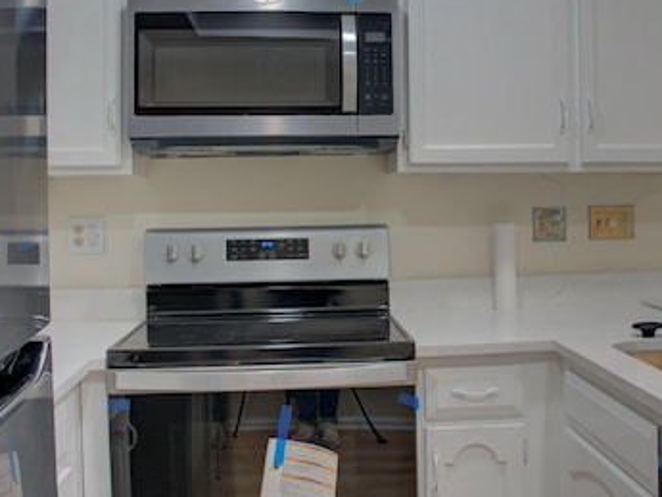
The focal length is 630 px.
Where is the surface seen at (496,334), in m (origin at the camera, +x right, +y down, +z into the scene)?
(0.44, 0.23, 1.66)

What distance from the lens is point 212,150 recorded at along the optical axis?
1.86 meters

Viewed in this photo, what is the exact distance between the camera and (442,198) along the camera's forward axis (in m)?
2.06

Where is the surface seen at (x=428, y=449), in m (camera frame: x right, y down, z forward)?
(0.25, 0.50, 1.59)

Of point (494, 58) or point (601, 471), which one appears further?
point (494, 58)

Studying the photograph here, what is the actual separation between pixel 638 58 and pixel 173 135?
52.9 inches

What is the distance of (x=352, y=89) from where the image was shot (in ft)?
5.51

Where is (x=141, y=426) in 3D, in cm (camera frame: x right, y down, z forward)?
(-45, 42, 158)

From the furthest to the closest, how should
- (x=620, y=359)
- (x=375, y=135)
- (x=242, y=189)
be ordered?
(x=242, y=189), (x=375, y=135), (x=620, y=359)

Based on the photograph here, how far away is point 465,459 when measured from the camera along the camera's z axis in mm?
1609

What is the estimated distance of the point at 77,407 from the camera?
155 centimetres

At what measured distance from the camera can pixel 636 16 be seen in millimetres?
1740

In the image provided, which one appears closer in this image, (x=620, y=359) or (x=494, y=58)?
(x=620, y=359)

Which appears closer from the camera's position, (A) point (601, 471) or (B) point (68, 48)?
(A) point (601, 471)

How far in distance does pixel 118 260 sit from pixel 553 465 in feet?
4.66

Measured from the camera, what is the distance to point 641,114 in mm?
1765

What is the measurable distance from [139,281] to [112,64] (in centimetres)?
69

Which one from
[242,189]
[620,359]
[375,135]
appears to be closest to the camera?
[620,359]

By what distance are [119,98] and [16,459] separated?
1299 mm

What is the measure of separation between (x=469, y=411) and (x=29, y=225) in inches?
47.3

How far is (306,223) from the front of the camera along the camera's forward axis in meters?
2.06

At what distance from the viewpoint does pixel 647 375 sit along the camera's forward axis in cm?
123

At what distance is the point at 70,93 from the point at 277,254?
734mm
